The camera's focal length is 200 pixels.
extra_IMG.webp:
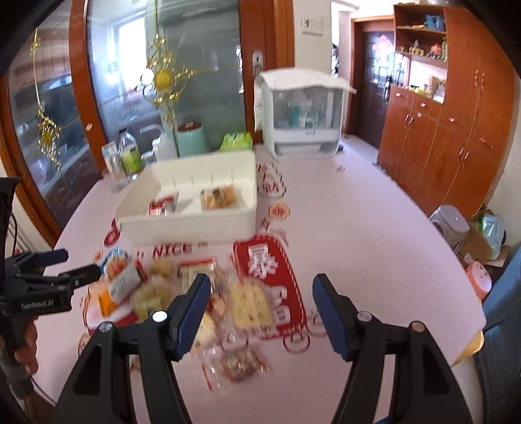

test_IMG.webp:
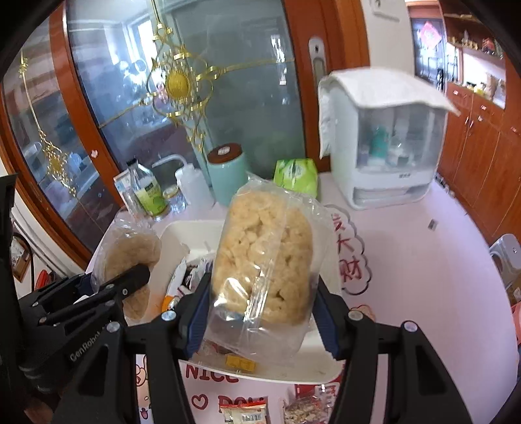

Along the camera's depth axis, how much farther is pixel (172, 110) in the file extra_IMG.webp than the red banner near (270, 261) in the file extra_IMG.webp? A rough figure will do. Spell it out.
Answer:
twenty-five centimetres
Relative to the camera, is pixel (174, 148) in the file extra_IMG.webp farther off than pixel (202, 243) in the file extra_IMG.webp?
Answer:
yep
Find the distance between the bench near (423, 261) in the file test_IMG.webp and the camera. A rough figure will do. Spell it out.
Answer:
twenty-nine centimetres
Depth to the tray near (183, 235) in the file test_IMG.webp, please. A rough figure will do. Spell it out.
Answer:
thirty-nine centimetres
